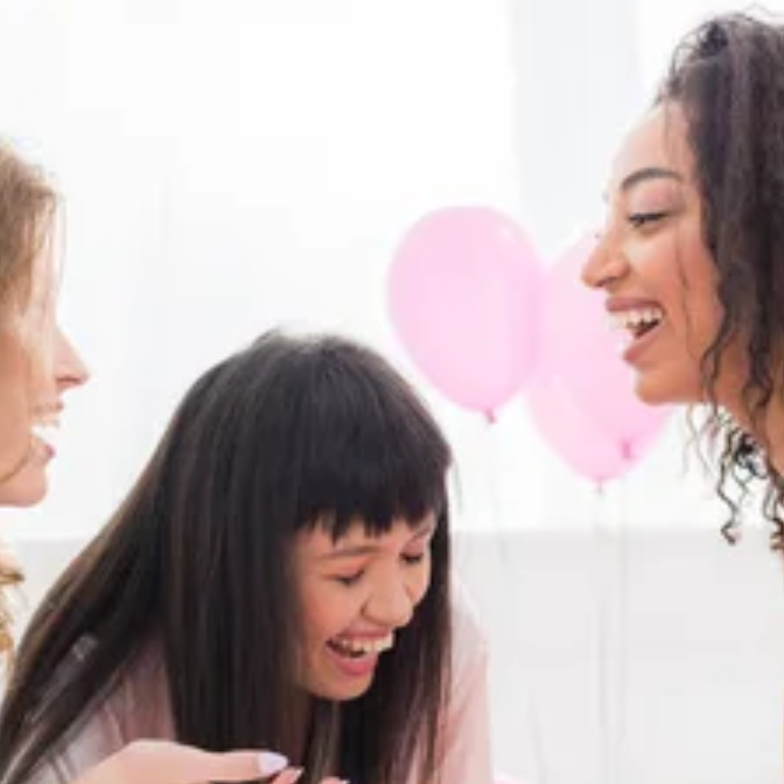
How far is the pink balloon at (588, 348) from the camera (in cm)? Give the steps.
Edges: (546, 268), (640, 461)
True span ≈ 32.0 cm
Span in pixels = √((640 − 546)² + (461 − 268)²) = 215 px
Focal length ≈ 1840 px
Distance from the camera = focal length × true span ÷ span in pixels = 1840 × 32.0 ÷ 215 = 273.9 cm
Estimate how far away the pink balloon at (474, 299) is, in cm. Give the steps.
Edges: (487, 206), (487, 420)
True span ≈ 32.3 cm
Span in pixels = 420 − 206 = 214 px
Distance from the camera = focal length × true span ÷ span in pixels = 1840 × 32.3 ÷ 214 = 277.7 cm
